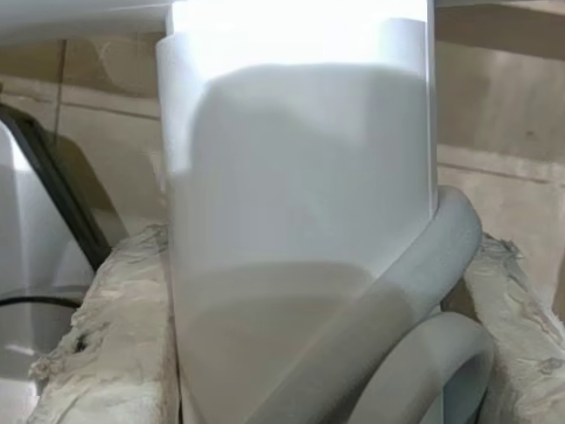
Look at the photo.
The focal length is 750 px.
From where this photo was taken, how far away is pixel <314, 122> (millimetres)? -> ~99mm
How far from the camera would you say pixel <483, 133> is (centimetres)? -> ~77.9cm
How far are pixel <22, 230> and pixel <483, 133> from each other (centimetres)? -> ~46.0cm
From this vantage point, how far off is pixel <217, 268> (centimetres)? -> ~10.3cm
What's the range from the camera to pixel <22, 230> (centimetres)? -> ~58.8cm
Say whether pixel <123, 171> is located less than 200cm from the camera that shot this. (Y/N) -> Y
